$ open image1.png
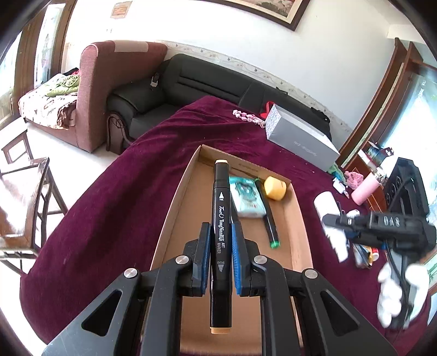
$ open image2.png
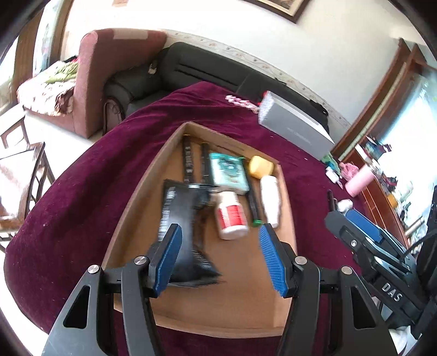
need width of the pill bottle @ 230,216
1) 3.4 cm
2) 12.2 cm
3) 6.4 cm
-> 1)
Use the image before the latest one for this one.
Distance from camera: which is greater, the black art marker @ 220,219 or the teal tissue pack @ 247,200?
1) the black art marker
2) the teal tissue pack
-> 2)
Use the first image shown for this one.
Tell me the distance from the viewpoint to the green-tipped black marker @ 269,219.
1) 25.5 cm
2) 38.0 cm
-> 1)
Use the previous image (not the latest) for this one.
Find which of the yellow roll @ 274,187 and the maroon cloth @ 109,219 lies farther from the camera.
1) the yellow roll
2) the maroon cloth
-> 1)
